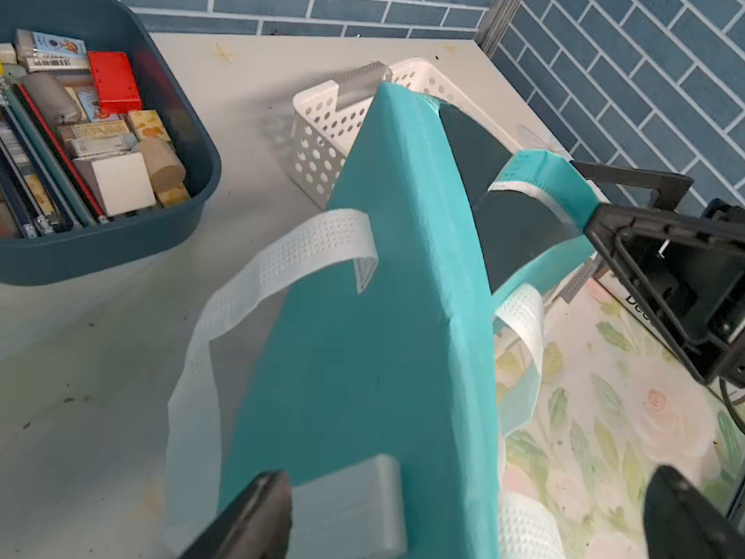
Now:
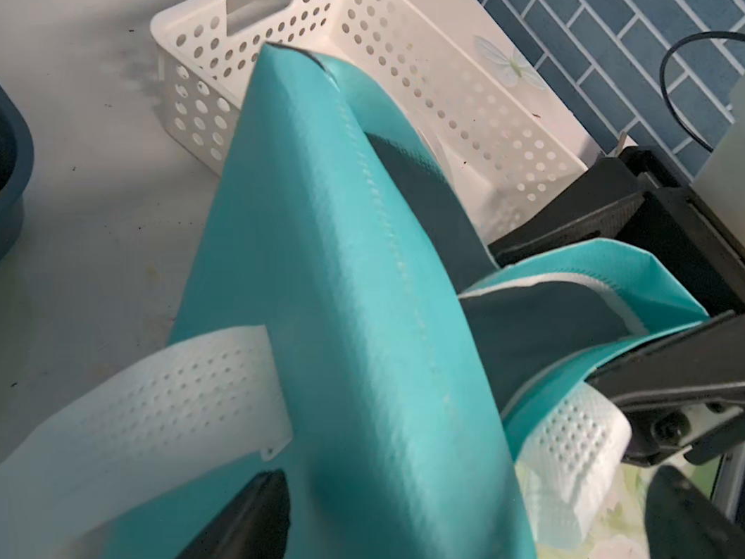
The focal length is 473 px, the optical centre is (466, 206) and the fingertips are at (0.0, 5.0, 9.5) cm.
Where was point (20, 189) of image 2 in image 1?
[212, 190]
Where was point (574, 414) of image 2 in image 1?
[528, 293]
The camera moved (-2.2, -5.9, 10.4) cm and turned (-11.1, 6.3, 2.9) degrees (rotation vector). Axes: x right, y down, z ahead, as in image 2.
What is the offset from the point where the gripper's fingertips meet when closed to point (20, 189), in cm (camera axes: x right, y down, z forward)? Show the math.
Same point in image 1: (212, 190)
Lens distortion: small
With the camera's turn undone = (212, 190) rotated by (11.1, -6.3, -2.9) degrees = (130, 108)
Shift in x = 130 - 20 = 110 px
Pixels from centre = 130 - 466 = -336 px
Depth = (focal length · move right - pixels from centre · move ahead) / shift = (473 · (-2.2) - (-336) · 10.4) / 110 = (-1040.6 - (-3494.4)) / 110 = 2453.8 / 110 = 22.3 cm
Right of the camera = (x - centre x) · depth / focal length = (20 - 466) · 22.3 / 473 = -21.0 cm
Down from the camera = (y - centre y) · depth / focal length = (189 - 206) · 22.3 / 473 = -0.8 cm
Offset = (right, down, depth) - fingertips = (-21.0, -0.8, 22.3) - (0.0, 5.0, 9.5) = (-21.0, -5.8, 12.8) cm
Between the fingers? no
